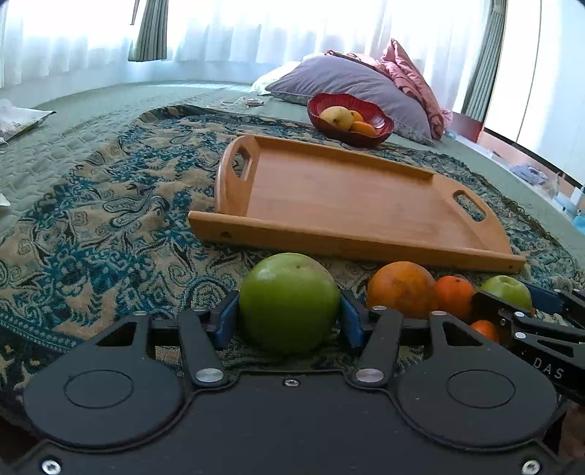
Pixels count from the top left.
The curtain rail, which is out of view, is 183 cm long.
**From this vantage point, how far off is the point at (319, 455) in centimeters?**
approximately 3.7 centimetres

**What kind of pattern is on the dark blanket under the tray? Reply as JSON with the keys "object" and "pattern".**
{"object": "blanket", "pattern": "ornate swirling floral"}

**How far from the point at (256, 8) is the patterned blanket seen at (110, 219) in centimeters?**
approximately 168.9 centimetres

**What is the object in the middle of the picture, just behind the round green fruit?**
It is a wooden tray with a cut-out handle at each end.

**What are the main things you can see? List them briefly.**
Wooden tray, fruit, red bowl, patterned blanket, pillow, pink fabric, curtains, gripper

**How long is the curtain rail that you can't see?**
183 cm

